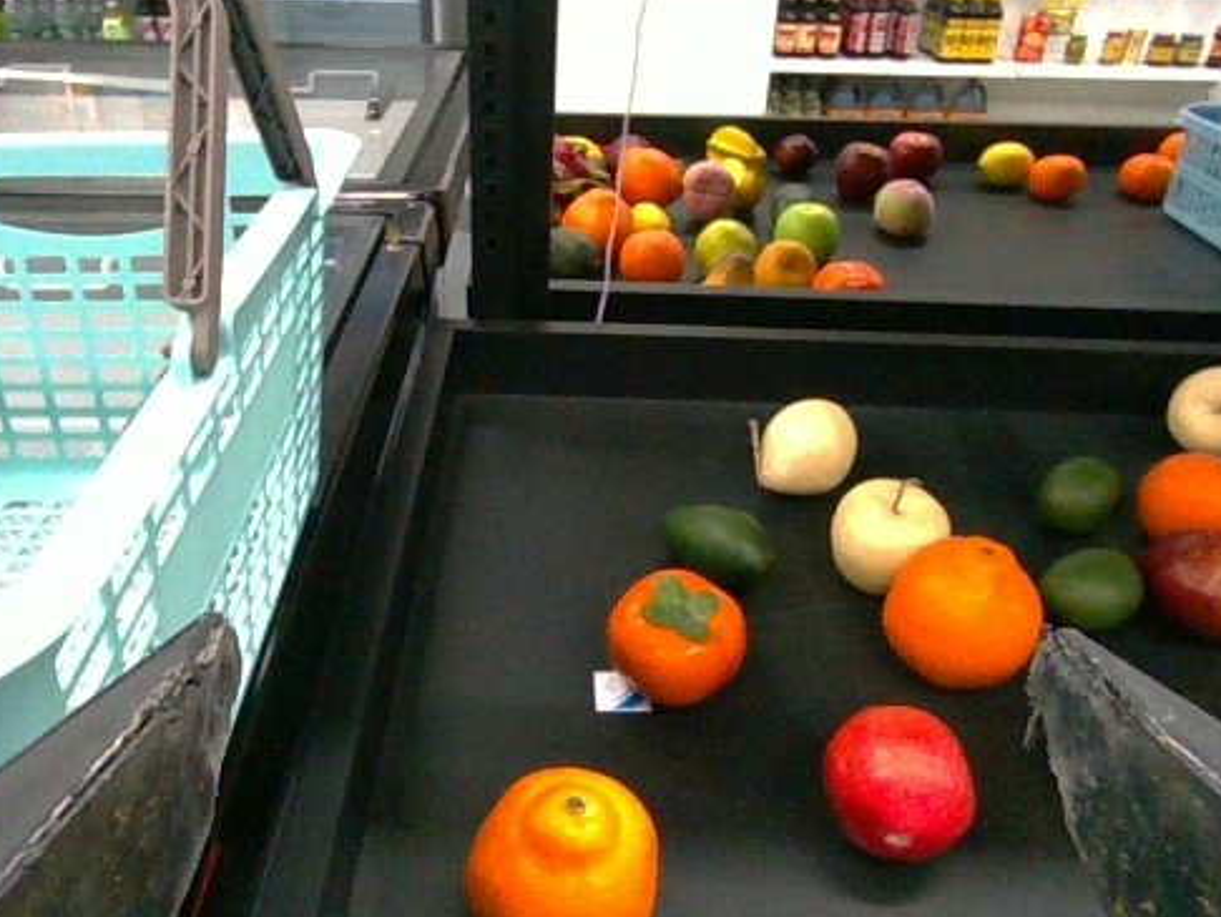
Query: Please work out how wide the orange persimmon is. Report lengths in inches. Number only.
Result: 3.3
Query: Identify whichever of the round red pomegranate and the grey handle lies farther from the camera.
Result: round red pomegranate
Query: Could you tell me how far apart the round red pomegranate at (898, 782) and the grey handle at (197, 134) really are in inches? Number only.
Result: 17.9
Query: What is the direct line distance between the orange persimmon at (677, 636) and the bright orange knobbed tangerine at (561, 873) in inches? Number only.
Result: 7.6
